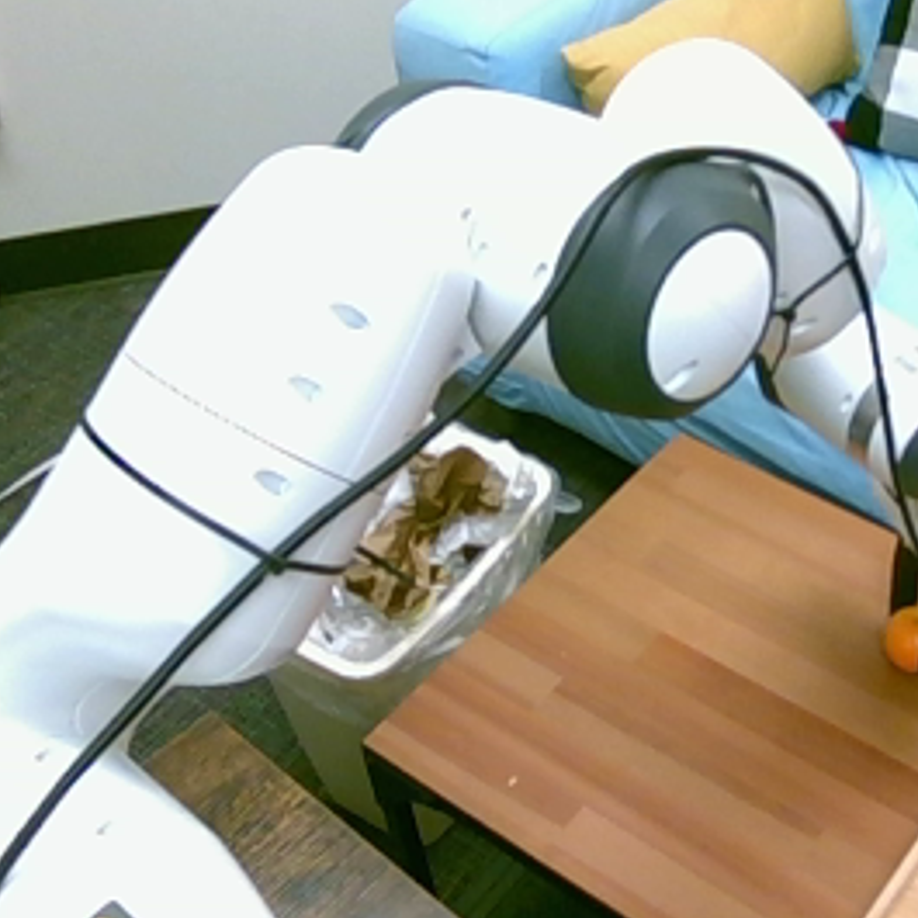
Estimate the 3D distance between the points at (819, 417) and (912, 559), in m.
0.242
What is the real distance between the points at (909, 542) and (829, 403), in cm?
24.1
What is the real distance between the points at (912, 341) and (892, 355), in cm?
2.3
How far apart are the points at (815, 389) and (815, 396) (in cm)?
0.5
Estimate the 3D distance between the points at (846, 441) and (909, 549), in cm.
22.9
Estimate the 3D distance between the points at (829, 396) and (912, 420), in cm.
6.4
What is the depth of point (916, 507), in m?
1.100
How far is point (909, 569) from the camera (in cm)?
114.8
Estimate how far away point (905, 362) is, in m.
0.912
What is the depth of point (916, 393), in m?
0.897
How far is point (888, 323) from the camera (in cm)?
71.8
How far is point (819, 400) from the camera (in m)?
0.937
